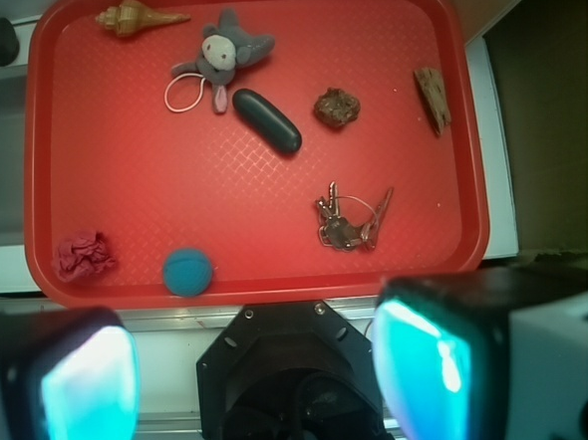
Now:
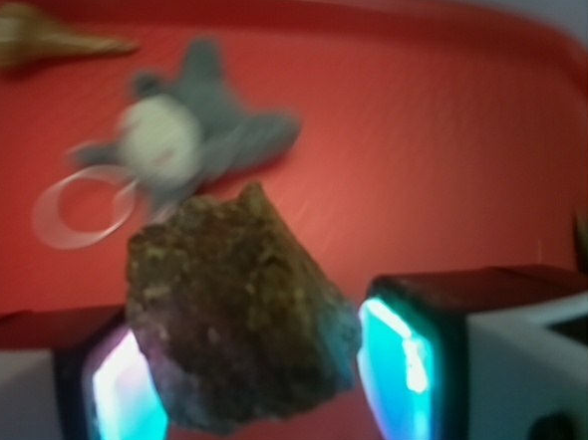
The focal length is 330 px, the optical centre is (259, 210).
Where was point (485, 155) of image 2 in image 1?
[383, 54]
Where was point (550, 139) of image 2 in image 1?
[418, 41]
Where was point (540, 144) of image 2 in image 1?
[413, 45]
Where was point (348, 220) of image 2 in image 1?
[318, 92]
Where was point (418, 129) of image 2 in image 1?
[347, 46]
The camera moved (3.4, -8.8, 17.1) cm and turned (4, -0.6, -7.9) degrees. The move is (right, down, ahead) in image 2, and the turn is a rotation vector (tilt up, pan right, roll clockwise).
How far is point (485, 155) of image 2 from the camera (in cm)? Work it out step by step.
Same point in image 1: (383, 54)
Lens distortion: too large to triangulate
Estimated depth: about 15.7 cm
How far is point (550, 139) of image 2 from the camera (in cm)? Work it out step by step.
Same point in image 1: (418, 41)
Lens distortion: too large to triangulate
Estimated depth: about 15.8 cm
